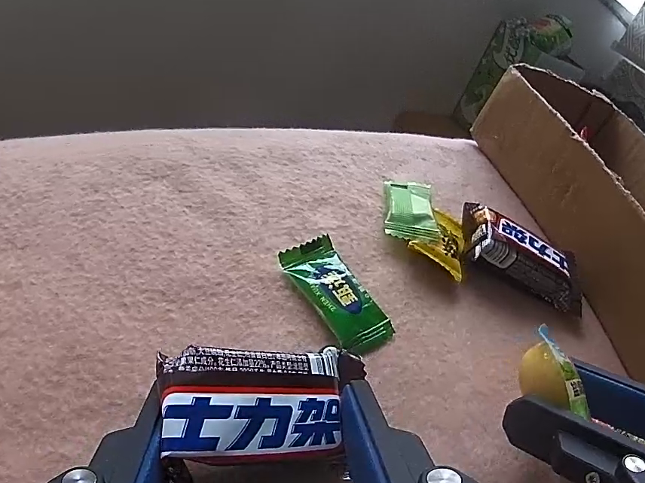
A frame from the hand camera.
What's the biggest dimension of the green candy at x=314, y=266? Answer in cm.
4.7
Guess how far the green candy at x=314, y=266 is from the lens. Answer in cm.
17.4
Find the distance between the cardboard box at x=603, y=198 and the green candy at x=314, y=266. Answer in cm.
16.3
